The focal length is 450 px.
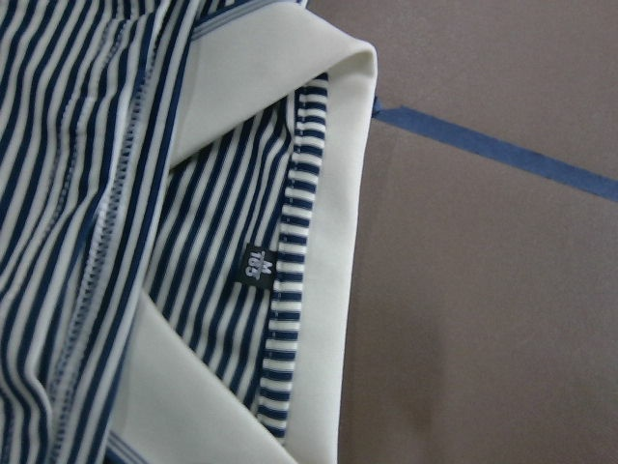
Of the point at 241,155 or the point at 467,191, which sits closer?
the point at 241,155

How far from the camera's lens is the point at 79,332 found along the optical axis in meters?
0.15

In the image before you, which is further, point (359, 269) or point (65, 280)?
point (359, 269)

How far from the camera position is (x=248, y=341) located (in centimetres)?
15.7

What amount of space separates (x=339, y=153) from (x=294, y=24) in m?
0.05

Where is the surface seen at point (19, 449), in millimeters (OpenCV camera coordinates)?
(-92, 69, 140)

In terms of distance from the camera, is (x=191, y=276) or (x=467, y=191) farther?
(x=467, y=191)

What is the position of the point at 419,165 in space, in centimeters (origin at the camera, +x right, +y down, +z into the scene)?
(4.6, -2.7, 18.6)

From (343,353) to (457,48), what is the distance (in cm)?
14.0

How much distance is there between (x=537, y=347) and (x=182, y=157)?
162 millimetres

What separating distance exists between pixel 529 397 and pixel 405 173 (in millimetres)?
105

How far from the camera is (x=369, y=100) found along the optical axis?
17.6 centimetres

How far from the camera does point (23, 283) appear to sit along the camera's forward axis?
5.68 inches

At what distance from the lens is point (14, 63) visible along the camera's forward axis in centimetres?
15.4

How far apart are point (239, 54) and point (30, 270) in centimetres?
10.4

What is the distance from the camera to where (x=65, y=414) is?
142 millimetres

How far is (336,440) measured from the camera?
0.16m

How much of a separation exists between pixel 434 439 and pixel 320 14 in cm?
17.7

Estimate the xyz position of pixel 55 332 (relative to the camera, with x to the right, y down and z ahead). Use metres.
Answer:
(-0.083, 0.033, 0.145)

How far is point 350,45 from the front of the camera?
0.17 metres

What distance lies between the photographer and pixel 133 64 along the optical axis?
159 millimetres
